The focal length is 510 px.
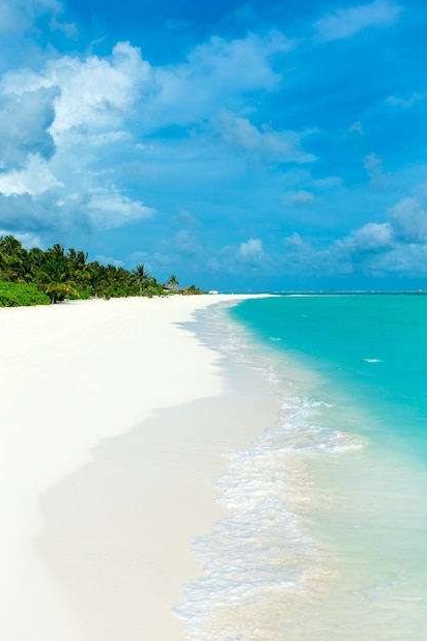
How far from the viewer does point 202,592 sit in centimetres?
468

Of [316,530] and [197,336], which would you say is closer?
[316,530]

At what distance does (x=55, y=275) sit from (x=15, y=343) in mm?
51097

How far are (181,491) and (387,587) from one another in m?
3.01

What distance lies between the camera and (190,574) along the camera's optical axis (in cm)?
499

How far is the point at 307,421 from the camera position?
37.0 ft

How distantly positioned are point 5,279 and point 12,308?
1263cm

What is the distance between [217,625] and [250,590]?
1.95 ft

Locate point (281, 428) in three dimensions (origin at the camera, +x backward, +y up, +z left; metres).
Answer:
(-10.56, -2.25, -1.41)

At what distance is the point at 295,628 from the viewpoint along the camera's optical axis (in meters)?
4.24

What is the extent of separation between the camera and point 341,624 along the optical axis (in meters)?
4.34

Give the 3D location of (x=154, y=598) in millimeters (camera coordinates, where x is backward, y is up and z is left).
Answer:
(-4566, -2498, 525)

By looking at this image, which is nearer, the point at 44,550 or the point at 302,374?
the point at 44,550

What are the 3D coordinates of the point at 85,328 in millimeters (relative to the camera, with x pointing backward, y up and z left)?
(-32711, -505, 8230)

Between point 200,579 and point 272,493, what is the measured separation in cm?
234

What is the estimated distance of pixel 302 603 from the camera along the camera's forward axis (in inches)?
180

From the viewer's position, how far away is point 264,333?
37.2 meters

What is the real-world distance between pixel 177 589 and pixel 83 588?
0.87m

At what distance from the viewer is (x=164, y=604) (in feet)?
14.8

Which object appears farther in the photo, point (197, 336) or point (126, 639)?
point (197, 336)

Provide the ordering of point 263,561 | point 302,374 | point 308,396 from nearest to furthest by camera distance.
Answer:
1. point 263,561
2. point 308,396
3. point 302,374

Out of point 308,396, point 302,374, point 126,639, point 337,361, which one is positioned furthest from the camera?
point 337,361

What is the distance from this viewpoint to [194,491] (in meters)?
7.08
